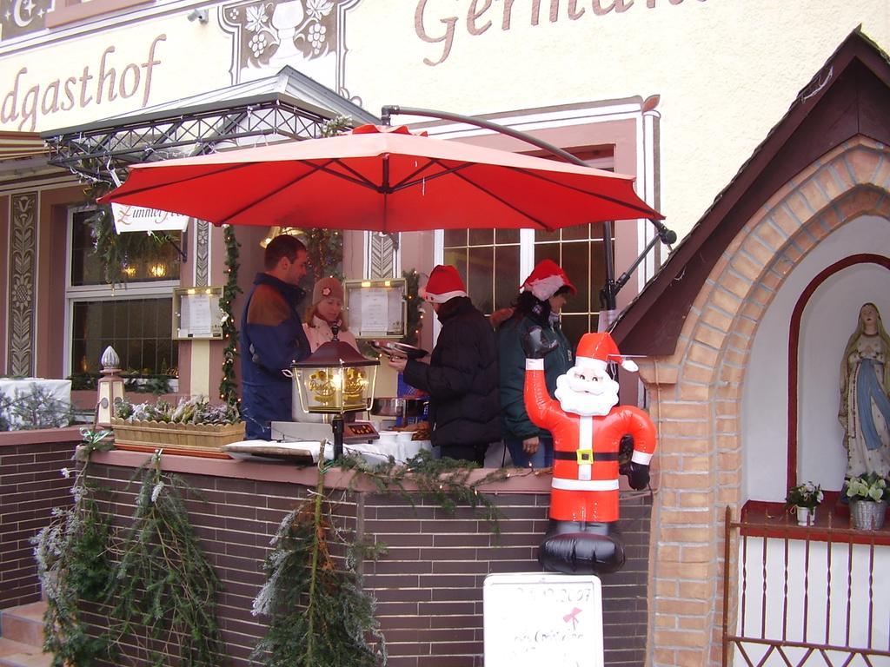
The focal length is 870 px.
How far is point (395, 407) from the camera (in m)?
5.598
